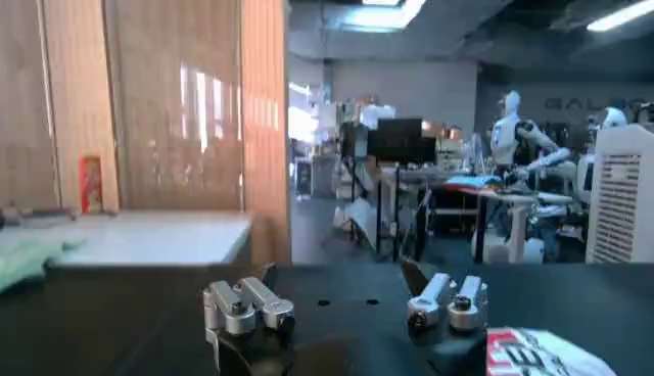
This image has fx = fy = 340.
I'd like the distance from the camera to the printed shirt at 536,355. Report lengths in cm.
36.4 cm
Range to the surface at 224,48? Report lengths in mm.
1388 mm
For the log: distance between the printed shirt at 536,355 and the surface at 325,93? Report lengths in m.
7.187 m
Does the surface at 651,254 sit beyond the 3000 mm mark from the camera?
no
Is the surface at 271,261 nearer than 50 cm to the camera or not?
no
